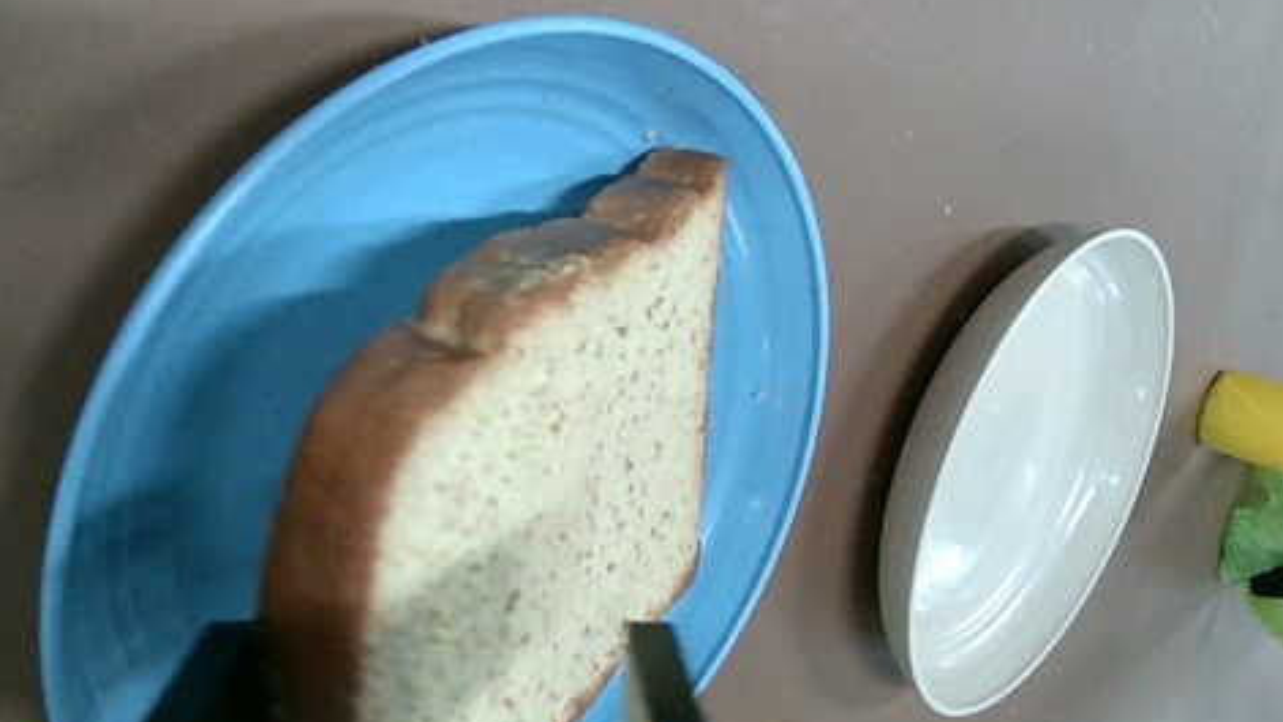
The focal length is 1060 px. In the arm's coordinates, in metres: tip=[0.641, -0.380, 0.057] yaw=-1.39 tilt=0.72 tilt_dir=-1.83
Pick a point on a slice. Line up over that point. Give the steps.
Slice: at (527, 478)
Spot straight below the gripper: (441, 672)
Error right in the image ≈ 0.024 m
Error up in the image ≈ 0.022 m
Image right, in the arm's axes = (cos(yaw), sin(yaw)) = (cos(-1.39), sin(-1.39)) = (0.180, -0.984)
Image up, in the arm's axes = (-sin(yaw), cos(yaw)) = (0.984, 0.180)
Move = error right * image right + error up * image up = 0.024 * (0.180, -0.984) + 0.022 * (0.984, 0.180) = (0.026, -0.020) m
Target = tip + move = (0.641, -0.380) + (0.026, -0.020) = (0.667, -0.400) m
Length of the move = sqrt(0.026^2 + (-0.020)^2) = 0.033 m
Lined up already (within 0.02 m)? 0.033 >= 0.02, so no
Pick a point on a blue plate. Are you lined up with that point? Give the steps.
Blue plate: at (254, 344)
Spot straight below the gripper: (441, 672)
Error right in the image ≈ -0.001 m
Error up in the image ≈ 0.038 m
Image right, in the arm's axes = (cos(yaw), sin(yaw)) = (cos(-1.39), sin(-1.39)) = (0.180, -0.984)
Image up, in the arm's axes = (-sin(yaw), cos(yaw)) = (0.984, 0.180)
Move = error right * image right + error up * image up = -0.001 * (0.180, -0.984) + 0.038 * (0.984, 0.180) = (0.037, 0.008) m
Target = tip + move = (0.641, -0.380) + (0.037, 0.008) = (0.678, -0.372) m
Length of the move = sqrt(0.037^2 + 0.008^2) = 0.038 m
Lined up (within 0.02 m)? 0.038 >= 0.02, so no
